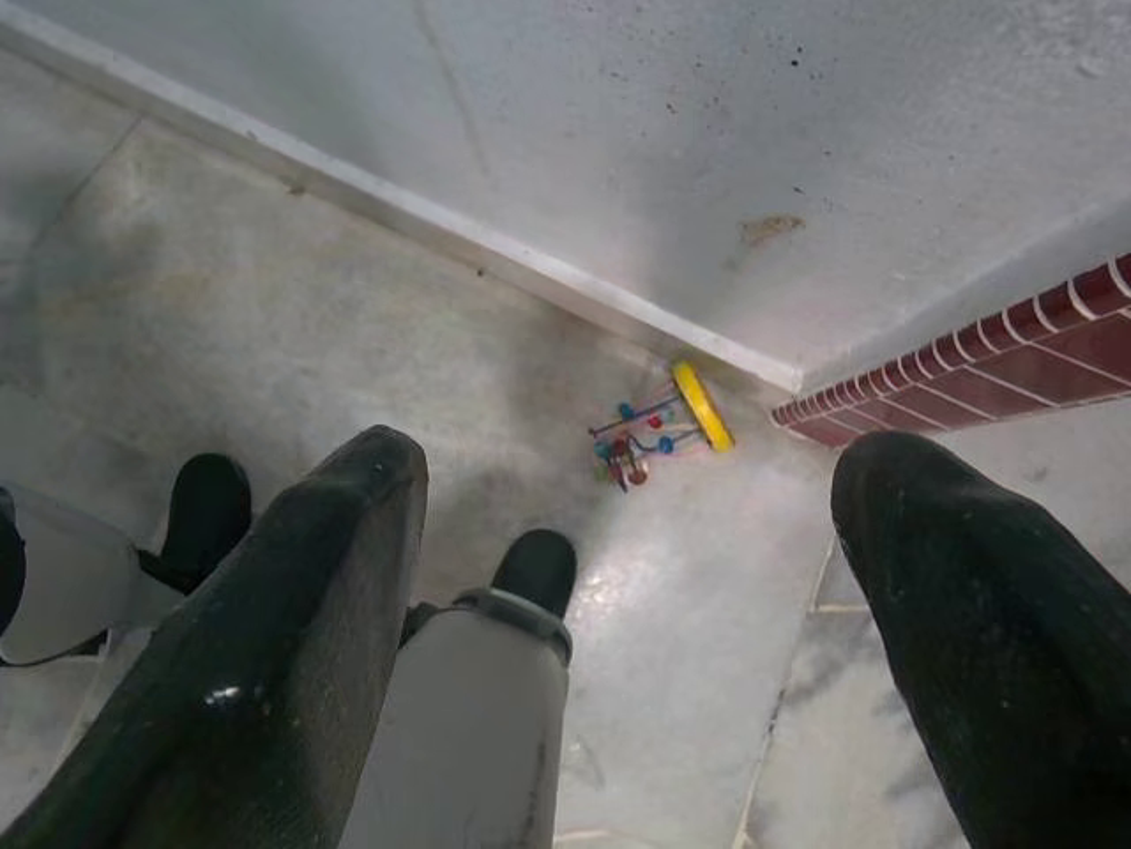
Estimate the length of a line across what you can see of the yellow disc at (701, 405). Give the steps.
True span ≈ 8.2 cm
Edge pixels: (677, 362), (727, 450)
Span in the image = √((727 − 677)² + (450 − 362)²) = 101 px
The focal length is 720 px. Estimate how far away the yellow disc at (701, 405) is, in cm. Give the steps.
Depth = focal length × true span ÷ span in the image = 720 × 8.2 ÷ 101 = 58.5 cm
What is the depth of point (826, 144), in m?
0.272
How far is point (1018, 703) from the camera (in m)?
0.063
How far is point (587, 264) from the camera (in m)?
0.543
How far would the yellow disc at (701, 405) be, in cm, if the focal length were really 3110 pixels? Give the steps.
Depth = focal length × true span ÷ span in the image = 3110 × 8.2 ÷ 101 = 252.5 cm
